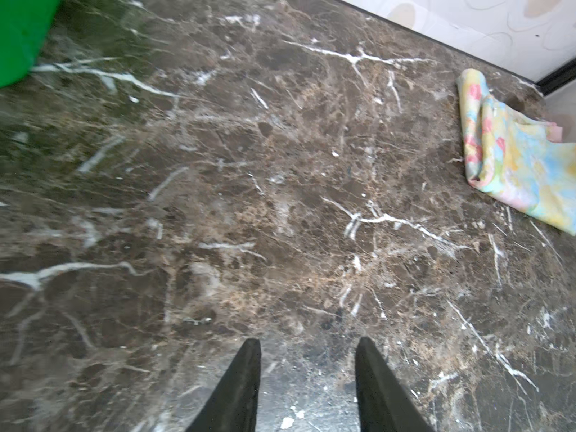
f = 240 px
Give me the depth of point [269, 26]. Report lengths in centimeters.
It's roughly 30 centimeters from the lens.
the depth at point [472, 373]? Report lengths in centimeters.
Roughly 27 centimeters.
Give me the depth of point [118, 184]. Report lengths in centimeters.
Point [118, 184] sits about 21 centimeters away.
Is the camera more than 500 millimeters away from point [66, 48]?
No.
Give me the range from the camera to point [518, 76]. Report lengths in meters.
0.51 meters, roughly.
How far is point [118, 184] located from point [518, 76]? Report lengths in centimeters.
~77 centimeters
